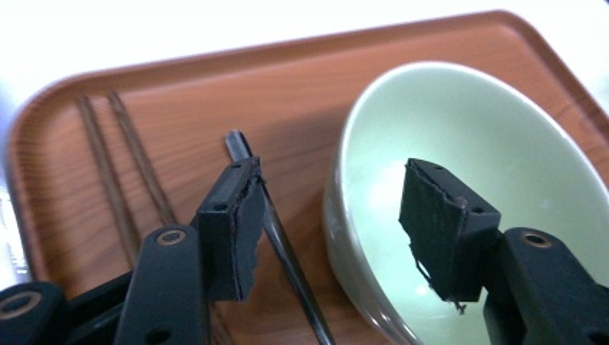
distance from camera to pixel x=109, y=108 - 5.8in
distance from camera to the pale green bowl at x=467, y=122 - 5.9in
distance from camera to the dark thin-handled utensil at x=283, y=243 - 5.7in
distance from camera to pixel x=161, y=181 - 5.5in
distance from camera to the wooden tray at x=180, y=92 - 6.3in
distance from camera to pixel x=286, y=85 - 7.2in
